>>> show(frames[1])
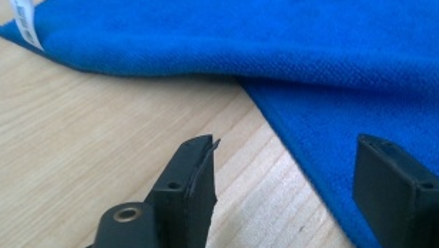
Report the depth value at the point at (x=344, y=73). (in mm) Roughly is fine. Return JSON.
{"estimate_mm": 140}
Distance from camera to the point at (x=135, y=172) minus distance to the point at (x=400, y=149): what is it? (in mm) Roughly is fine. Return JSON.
{"estimate_mm": 63}
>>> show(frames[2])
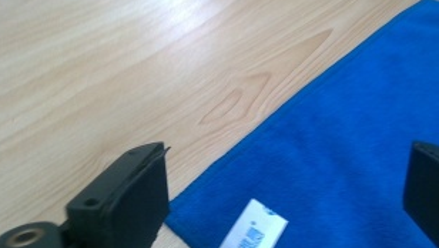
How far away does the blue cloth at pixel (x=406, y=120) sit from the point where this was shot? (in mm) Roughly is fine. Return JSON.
{"estimate_mm": 188}
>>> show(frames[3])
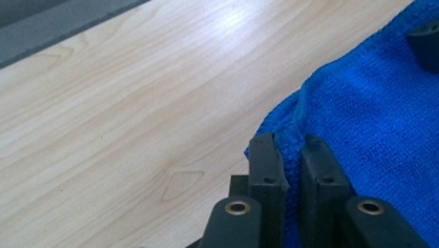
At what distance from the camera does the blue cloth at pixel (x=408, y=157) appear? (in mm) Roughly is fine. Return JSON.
{"estimate_mm": 116}
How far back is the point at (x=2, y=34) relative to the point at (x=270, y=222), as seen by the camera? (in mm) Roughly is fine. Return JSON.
{"estimate_mm": 1221}
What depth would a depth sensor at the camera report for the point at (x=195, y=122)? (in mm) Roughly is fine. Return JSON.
{"estimate_mm": 225}
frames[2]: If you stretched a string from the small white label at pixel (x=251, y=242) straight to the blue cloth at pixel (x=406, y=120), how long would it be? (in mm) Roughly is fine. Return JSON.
{"estimate_mm": 129}
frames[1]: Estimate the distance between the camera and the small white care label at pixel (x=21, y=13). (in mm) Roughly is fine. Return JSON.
{"estimate_mm": 190}
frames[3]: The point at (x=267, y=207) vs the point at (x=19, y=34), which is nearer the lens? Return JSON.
{"estimate": "point at (x=267, y=207)"}
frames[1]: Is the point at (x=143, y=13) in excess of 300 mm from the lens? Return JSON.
{"estimate": false}
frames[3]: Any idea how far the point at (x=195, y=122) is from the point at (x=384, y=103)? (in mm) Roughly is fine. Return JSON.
{"estimate_mm": 136}
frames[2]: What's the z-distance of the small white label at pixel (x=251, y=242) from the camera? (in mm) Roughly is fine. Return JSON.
{"estimate_mm": 145}
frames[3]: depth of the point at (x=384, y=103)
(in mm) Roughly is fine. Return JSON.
{"estimate_mm": 117}
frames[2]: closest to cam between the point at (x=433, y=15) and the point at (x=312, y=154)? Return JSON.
{"estimate": "point at (x=312, y=154)"}
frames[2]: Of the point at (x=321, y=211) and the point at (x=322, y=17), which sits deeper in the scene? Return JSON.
{"estimate": "point at (x=322, y=17)"}
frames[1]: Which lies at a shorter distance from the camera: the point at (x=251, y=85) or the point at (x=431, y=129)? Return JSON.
{"estimate": "point at (x=431, y=129)"}
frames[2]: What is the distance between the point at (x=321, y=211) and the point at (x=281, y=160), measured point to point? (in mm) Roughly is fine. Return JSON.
{"estimate_mm": 35}
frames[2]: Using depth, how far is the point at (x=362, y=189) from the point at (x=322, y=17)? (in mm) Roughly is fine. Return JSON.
{"estimate_mm": 149}
